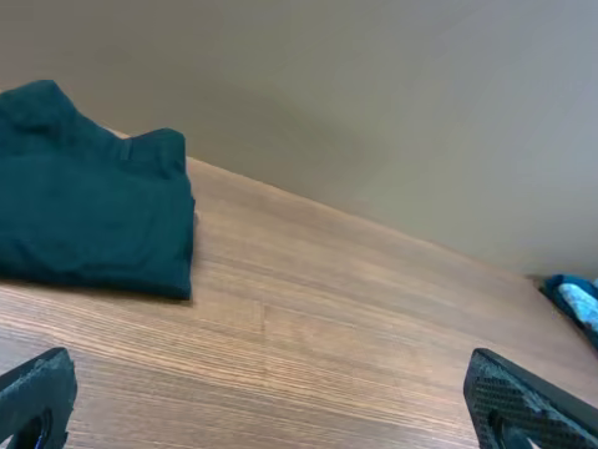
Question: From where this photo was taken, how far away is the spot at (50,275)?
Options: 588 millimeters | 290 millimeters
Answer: 290 millimeters

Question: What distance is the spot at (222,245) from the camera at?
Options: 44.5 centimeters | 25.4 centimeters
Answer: 44.5 centimeters

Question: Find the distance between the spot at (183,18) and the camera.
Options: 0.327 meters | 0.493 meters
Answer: 0.493 meters

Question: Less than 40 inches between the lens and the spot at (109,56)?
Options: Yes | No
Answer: Yes

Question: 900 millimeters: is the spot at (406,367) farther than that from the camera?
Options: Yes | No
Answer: No

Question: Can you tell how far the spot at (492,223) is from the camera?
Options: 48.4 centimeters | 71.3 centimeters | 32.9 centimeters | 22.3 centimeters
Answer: 71.3 centimeters

